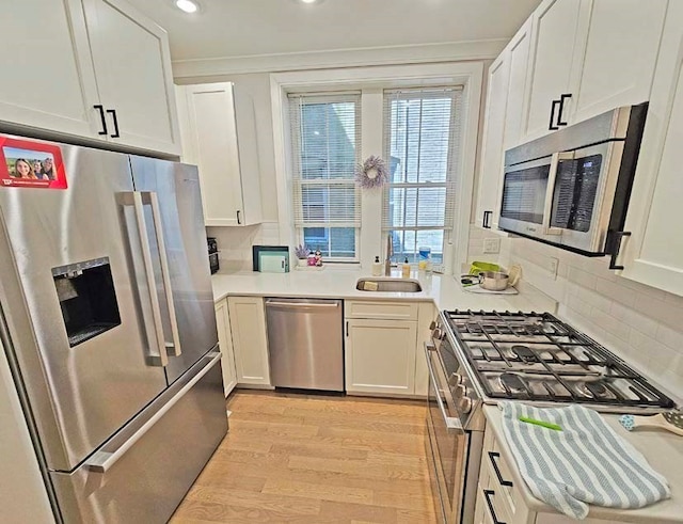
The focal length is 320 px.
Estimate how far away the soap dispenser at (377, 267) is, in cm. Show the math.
Edge pixels: (377, 255), (377, 276)
Actual size ≈ 17.9 cm
Apparent size = 276 - 255 = 21 px
Distance from the camera = focal length · actual size / apparent size = 320 · 17.9 / 21 = 272.8 cm
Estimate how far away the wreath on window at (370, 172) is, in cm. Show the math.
Edge pixels: (372, 155), (372, 188)
Actual size ≈ 28.8 cm
Apparent size = 188 - 155 = 33 px
Distance from the camera = focal length · actual size / apparent size = 320 · 28.8 / 33 = 279.3 cm
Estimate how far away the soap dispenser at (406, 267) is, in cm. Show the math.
Edge pixels: (406, 257), (405, 278)
Actual size ≈ 17.6 cm
Apparent size = √((406 - 405)² + (278 - 257)²) = 21 px
Distance from the camera = focal length · actual size / apparent size = 320 · 17.6 / 21 = 268.2 cm
